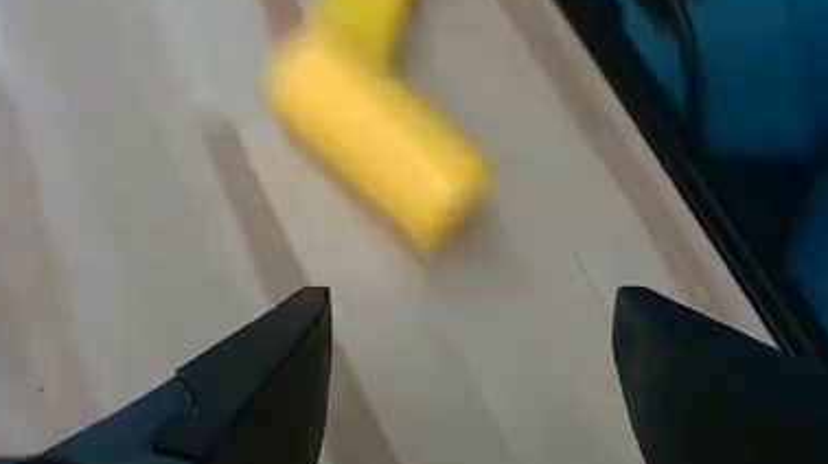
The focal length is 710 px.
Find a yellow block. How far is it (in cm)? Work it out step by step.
Position in the image: (386, 143)
Opposite edges: (283, 47), (467, 215)
Apparent span = sqrt((467 - 283)^2 + (215 - 47)^2) = 249 px
Real span ≈ 6.4 cm
Depth = focal length * real span / apparent span = 710 * 6.4 / 249 = 18.2 cm
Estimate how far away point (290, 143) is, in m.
0.201
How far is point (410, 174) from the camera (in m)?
0.177
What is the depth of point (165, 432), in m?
0.062
